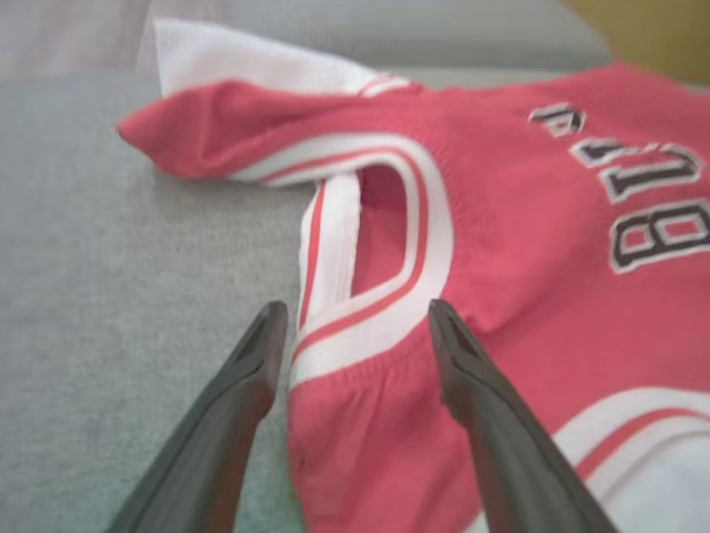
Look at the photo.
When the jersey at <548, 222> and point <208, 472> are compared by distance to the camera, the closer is point <208, 472>.
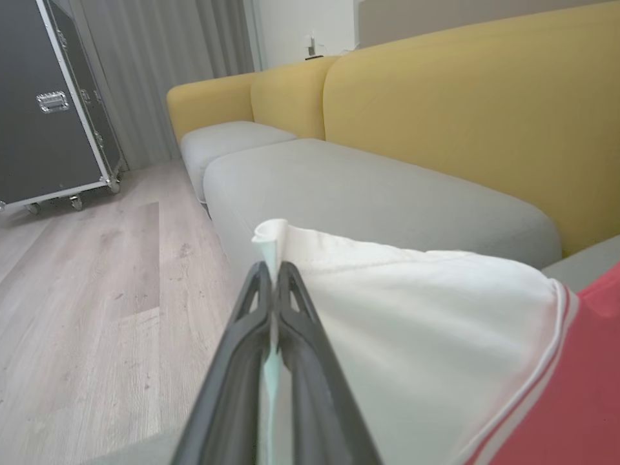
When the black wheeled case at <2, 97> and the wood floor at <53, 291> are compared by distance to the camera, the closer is the wood floor.
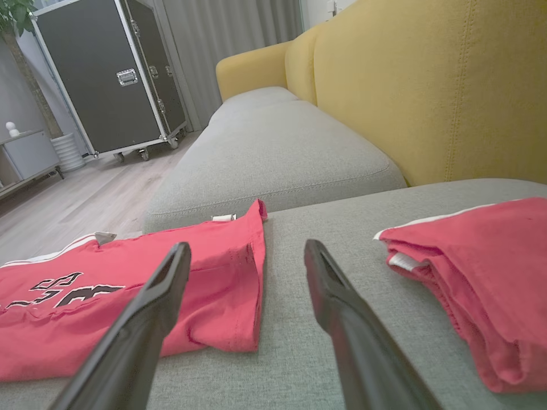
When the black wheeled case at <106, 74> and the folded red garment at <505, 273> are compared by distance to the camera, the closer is the folded red garment.
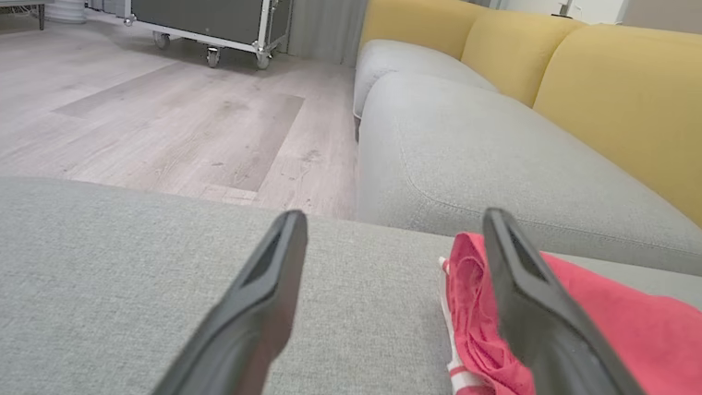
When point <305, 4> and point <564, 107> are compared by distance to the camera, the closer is point <564, 107>.
